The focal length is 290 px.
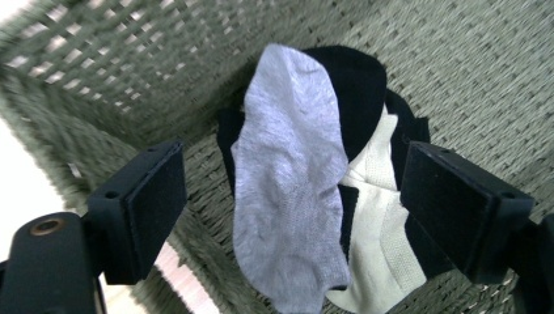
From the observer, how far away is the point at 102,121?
0.163 meters

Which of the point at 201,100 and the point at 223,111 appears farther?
the point at 201,100

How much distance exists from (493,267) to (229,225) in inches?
6.57

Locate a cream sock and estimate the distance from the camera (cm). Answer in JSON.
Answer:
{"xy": [379, 216], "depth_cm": 18.0}

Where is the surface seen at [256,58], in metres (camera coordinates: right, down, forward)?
(-0.016, -0.077, 0.221)

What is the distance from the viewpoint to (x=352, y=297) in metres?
0.196

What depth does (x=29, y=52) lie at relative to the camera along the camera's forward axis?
116 millimetres

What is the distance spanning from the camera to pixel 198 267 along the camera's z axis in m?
0.145

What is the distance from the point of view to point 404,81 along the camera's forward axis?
219 millimetres

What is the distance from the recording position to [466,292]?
0.204m

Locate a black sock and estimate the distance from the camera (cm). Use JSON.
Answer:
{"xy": [352, 84], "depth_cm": 18.2}

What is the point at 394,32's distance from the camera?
0.223 m

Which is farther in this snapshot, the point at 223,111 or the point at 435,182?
the point at 223,111

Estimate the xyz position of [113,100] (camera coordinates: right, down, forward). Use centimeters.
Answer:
(-10.1, -3.5, 17.5)

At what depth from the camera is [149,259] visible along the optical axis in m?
0.078

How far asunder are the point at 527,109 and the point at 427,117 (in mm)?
77

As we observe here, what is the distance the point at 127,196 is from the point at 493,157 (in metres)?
0.248

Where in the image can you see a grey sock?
(294, 177)

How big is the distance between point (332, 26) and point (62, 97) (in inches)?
7.34

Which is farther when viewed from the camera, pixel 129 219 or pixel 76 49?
pixel 76 49
